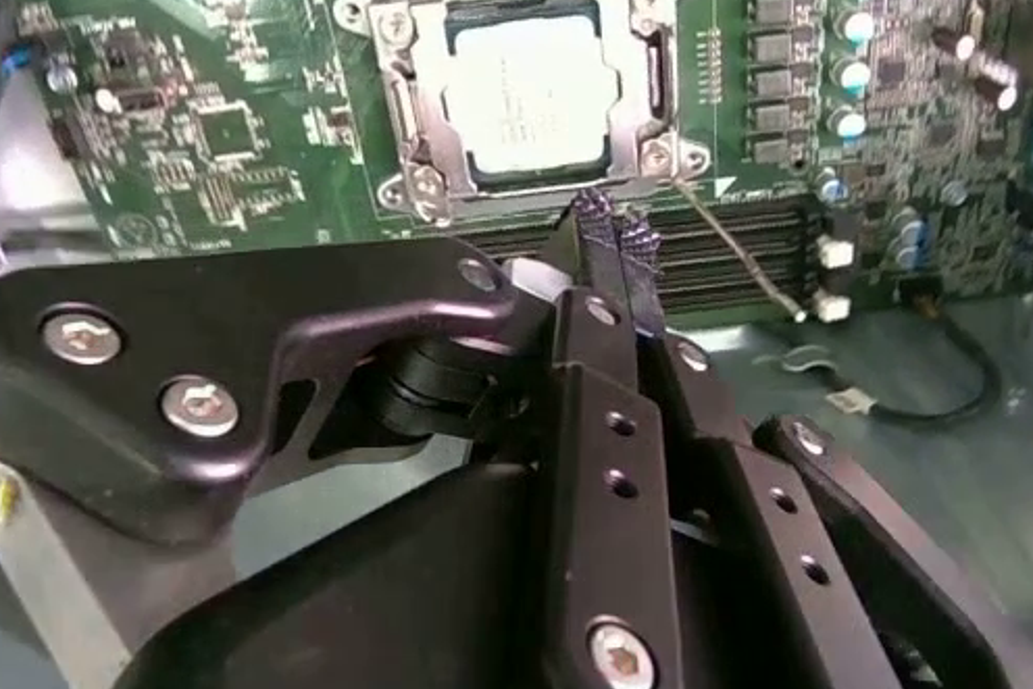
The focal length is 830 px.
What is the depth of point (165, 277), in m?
0.083
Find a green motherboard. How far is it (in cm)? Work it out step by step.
Pixel: (319, 28)
Edge pixels: (42, 63), (1000, 63)
Span in the image = 1000 - 42 = 958 px
True span ~ 27.6 cm
Distance = focal length * true span / span in the image = 830 * 27.6 / 958 = 23.9 cm
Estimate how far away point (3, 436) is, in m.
0.069
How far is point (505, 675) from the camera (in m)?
0.065
